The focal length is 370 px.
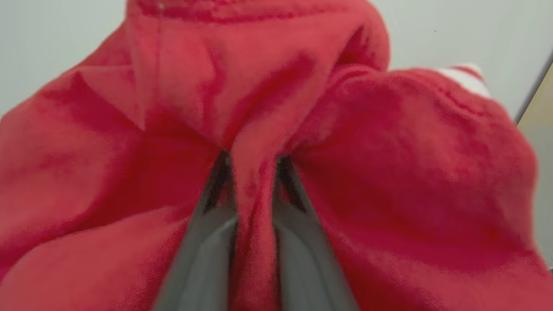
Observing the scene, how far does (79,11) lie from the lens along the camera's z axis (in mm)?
473

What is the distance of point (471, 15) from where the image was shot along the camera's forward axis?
103.3 centimetres

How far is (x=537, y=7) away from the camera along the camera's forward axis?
1.237 metres

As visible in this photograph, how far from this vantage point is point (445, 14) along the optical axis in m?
0.964

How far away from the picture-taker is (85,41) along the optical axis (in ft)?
1.630

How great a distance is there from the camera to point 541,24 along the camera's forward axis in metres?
1.316

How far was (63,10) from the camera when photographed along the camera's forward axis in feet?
1.508

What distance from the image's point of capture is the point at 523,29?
4.122ft

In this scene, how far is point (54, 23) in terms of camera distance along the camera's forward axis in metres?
0.461
